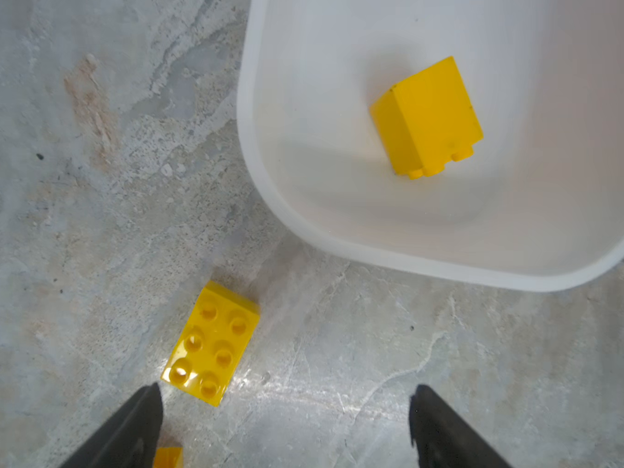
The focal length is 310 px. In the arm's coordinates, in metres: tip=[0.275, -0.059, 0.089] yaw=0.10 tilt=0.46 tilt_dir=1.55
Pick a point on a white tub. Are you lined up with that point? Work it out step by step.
White tub: pixel (567, 26)
Spot straight below the gripper: (274, 320)
Gap right in the image ≈ 0.153 m
Gap up in the image ≈ 0.146 m
Image right, in the arm's axes = (cos(yaw), sin(yaw)) = (cos(0.10), sin(0.10)) = (0.995, 0.100)
Image up, in the arm's axes = (-sin(yaw), cos(yaw)) = (-0.100, 0.995)
Move = gap right × image right + gap up × image up = 0.153 × (0.995, 0.100) + 0.146 × (-0.100, 0.995) = (0.138, 0.161) m
Goal = tip + move = (0.275, -0.059) + (0.138, 0.161) = (0.413, 0.102) m
Length of the move = √(0.138² + 0.161²) = 0.212 m
Lined up (within 0.02 m)? 0.212 ≥ 0.02, so no
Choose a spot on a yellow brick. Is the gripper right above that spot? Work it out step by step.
Yellow brick: pixel (422, 115)
Spot straight below the gripper: (274, 320)
Gap right in the image ≈ 0.068 m
Gap up in the image ≈ 0.097 m
Image right, in the arm's axes = (cos(yaw), sin(yaw)) = (cos(0.10), sin(0.10)) = (0.995, 0.100)
Image up, in the arm's axes = (-sin(yaw), cos(yaw)) = (-0.100, 0.995)
Move = gap right × image right + gap up × image up = 0.068 × (0.995, 0.100) + 0.097 × (-0.100, 0.995) = (0.058, 0.103) m
Goal = tip + move = (0.275, -0.059) + (0.058, 0.103) = (0.333, 0.044) m
Length of the move = √(0.058² + 0.103²) = 0.118 m
Lined up (within 0.02 m)? 0.118 ≥ 0.02, so no
